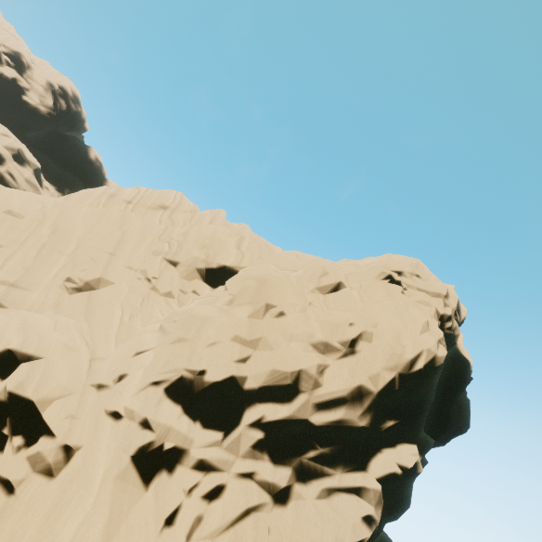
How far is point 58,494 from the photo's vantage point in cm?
851

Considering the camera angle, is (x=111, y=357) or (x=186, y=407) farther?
(x=111, y=357)

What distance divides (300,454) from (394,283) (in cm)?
967

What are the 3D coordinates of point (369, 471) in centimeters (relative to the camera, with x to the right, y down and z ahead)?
(368, 745, 1128)

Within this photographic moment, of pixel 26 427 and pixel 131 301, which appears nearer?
pixel 26 427

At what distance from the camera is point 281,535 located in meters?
9.81

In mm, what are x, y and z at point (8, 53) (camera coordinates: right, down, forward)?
(-57544, -47771, 62998)

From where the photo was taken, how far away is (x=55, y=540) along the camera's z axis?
25.6ft

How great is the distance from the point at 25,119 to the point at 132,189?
62.4 metres

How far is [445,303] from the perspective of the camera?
1702cm

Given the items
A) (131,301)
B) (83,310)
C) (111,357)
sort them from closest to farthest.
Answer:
1. (111,357)
2. (83,310)
3. (131,301)

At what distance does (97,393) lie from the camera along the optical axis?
10.7m

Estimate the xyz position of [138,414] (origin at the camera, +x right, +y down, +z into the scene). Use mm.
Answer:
(-4505, 4878, 10077)

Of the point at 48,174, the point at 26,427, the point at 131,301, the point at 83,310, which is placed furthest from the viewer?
the point at 48,174

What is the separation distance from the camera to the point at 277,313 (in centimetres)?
1297

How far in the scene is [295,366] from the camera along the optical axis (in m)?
11.2

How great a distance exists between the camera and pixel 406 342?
40.7 feet

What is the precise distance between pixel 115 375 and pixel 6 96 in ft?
268

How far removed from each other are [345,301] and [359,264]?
583 centimetres

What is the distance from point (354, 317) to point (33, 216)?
20010 mm

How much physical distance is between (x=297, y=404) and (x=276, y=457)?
2.02 m

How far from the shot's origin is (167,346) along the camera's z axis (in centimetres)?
1182

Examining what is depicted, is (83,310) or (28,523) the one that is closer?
(28,523)
